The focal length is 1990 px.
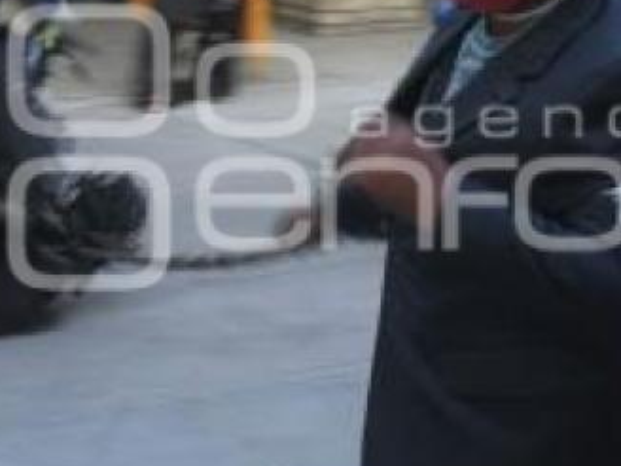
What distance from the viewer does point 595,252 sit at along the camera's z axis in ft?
7.28

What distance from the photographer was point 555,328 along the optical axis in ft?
7.71

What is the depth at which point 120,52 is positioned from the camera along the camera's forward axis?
11.0 meters

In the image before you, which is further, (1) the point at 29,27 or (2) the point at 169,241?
(2) the point at 169,241

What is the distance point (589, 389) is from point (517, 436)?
10cm

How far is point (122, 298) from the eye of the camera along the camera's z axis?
20.4 ft

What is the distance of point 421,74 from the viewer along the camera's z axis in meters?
2.61

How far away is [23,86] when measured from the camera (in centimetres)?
574

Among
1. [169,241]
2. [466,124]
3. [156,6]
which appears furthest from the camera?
[156,6]

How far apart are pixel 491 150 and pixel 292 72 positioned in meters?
8.05

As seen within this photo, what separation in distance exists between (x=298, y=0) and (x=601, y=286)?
32.0ft

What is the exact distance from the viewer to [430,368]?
2.44 m

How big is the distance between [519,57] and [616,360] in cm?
38

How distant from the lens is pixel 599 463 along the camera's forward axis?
7.91ft

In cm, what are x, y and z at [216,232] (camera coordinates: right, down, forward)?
(-33, 0, 711)

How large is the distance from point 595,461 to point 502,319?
21 centimetres

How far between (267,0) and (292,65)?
14.6 inches

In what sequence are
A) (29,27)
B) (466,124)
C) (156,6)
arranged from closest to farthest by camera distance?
1. (466,124)
2. (29,27)
3. (156,6)

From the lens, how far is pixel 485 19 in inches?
98.5

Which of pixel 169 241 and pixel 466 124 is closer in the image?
pixel 466 124

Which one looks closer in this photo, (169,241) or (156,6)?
(169,241)

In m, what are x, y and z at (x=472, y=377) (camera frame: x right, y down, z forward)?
(0.19, 0.17, 2.40)

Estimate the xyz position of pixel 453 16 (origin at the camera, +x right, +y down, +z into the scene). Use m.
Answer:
(0.19, -0.30, 2.71)
